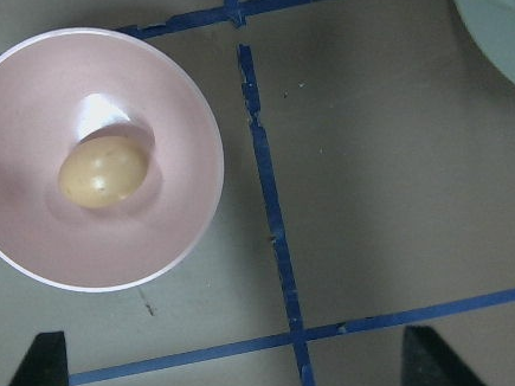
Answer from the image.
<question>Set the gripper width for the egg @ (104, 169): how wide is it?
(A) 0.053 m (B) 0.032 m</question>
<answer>(A) 0.053 m</answer>
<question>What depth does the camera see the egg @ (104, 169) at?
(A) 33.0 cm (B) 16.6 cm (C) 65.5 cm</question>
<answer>(A) 33.0 cm</answer>
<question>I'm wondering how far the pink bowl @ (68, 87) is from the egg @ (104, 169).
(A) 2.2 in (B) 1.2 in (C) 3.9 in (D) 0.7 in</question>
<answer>(A) 2.2 in</answer>
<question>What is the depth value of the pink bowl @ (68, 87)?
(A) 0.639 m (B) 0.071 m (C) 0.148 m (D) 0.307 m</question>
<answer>(D) 0.307 m</answer>
